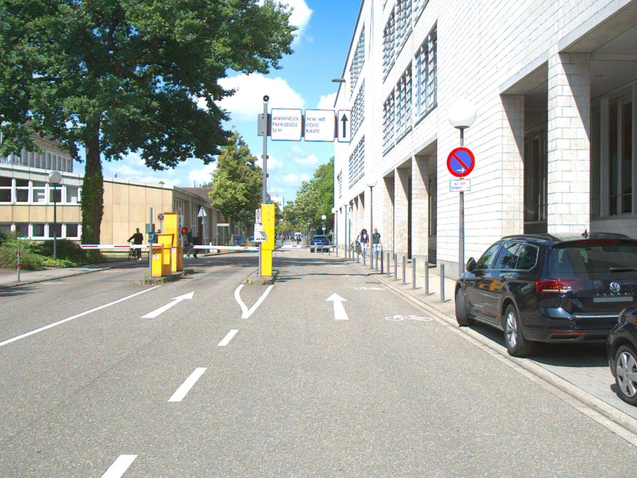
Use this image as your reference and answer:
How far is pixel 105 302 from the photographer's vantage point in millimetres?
14661

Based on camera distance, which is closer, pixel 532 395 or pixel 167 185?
pixel 532 395

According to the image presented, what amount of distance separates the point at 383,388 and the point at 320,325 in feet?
15.1

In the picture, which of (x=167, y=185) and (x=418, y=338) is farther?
(x=167, y=185)

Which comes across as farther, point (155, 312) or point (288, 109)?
point (288, 109)

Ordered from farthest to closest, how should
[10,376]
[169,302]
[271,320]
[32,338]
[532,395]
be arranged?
[169,302] → [271,320] → [32,338] → [10,376] → [532,395]

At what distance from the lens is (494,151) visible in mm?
17147

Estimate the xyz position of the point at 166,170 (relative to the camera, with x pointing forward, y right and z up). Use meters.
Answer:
(38.00, -8.77, 3.76)

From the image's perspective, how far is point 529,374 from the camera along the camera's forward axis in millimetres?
7466

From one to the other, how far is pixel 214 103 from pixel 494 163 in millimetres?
19059

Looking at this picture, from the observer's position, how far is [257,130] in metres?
22.6

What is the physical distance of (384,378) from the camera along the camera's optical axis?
707cm

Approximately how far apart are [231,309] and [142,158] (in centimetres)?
2664

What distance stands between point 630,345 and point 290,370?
137 inches

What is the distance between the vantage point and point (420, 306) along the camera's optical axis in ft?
47.2

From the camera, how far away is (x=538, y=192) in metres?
23.8

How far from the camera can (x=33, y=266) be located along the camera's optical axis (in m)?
25.6

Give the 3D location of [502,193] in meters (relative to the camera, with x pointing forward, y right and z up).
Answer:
(16.71, 4.64, 1.08)

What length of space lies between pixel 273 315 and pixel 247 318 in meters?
0.65

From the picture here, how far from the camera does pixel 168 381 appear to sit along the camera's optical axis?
6.83 metres

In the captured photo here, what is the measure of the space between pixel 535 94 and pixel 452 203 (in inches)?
225

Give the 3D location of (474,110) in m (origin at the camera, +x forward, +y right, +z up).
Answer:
(19.08, 4.52, 3.54)

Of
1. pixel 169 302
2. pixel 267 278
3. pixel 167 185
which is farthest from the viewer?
pixel 167 185
